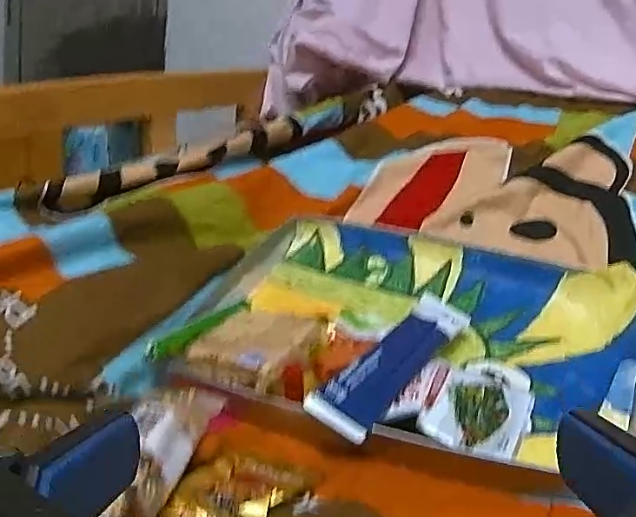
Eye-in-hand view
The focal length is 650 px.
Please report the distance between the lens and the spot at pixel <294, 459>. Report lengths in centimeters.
41.2 centimeters

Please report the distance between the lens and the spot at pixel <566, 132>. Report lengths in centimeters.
68.9 centimeters

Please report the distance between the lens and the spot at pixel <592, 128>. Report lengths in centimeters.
67.8 centimeters

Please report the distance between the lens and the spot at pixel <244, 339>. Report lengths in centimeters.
47.8 centimeters

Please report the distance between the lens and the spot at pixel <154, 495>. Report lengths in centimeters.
32.5 centimeters

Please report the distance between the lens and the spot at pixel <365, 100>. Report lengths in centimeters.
94.3 centimeters

